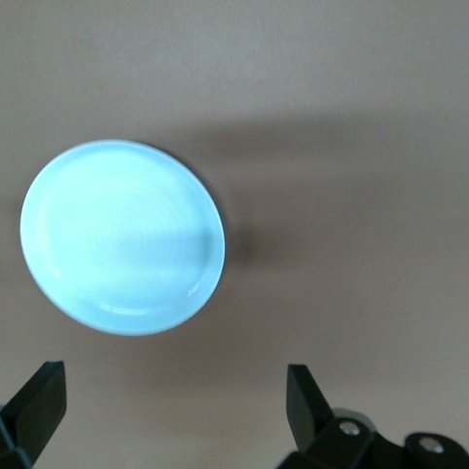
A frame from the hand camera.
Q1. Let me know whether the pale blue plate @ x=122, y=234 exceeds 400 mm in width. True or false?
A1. False.

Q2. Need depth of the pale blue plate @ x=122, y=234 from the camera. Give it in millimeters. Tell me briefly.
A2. It's roughly 352 mm from the lens.

